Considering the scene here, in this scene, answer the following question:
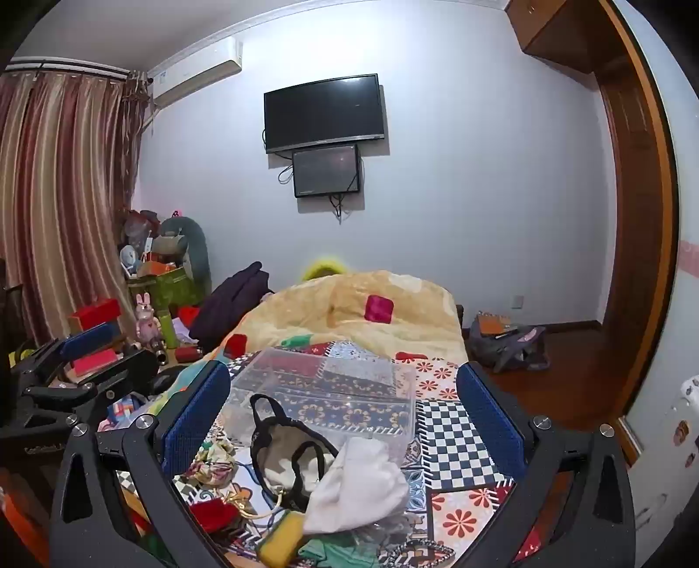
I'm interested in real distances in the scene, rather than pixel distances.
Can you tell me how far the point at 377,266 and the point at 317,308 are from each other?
87.5cm

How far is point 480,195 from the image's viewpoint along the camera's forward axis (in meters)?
1.40

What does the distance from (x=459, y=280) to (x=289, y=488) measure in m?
1.59

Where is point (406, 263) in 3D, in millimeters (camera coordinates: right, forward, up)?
(399, 1623, 164)

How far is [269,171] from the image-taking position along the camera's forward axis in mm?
1593

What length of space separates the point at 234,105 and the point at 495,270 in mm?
2098

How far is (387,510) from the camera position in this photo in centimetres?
18.1

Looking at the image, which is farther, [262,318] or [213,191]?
[213,191]

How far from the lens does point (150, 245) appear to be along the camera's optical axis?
1.62 m

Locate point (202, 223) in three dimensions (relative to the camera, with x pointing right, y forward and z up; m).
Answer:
(-1.041, 1.789, 0.494)

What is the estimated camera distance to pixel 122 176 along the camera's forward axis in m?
1.52

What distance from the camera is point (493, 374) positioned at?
1.27 metres

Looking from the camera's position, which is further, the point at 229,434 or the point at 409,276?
the point at 409,276

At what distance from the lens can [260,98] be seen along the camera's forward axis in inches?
56.53

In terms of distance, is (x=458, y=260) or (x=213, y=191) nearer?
(x=458, y=260)

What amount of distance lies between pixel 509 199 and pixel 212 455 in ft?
5.90

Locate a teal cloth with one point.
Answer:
(337, 551)

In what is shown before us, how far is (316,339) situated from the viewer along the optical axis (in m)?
0.69
